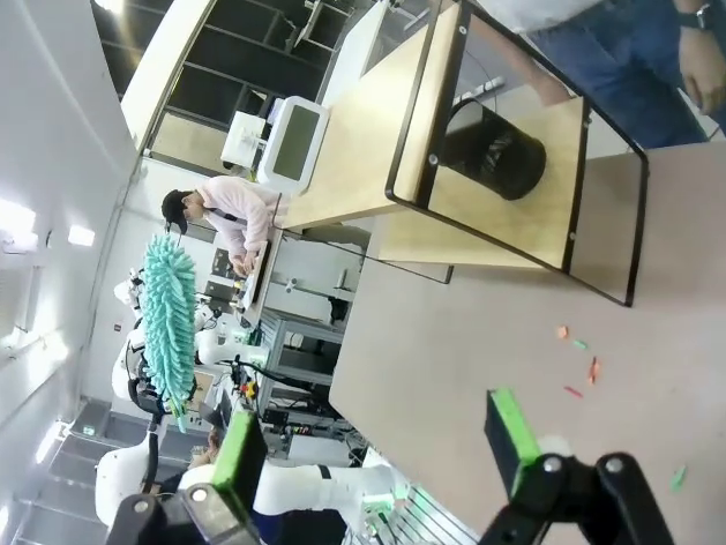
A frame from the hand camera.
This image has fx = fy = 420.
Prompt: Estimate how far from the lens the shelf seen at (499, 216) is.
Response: ~0.472 m

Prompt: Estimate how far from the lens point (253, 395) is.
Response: ~2.284 m

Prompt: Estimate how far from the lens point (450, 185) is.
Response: ~0.580 m

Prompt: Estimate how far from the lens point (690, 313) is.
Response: ~0.360 m

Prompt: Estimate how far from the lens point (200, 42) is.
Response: ~4.845 m

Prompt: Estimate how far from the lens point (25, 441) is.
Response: ~2.649 m

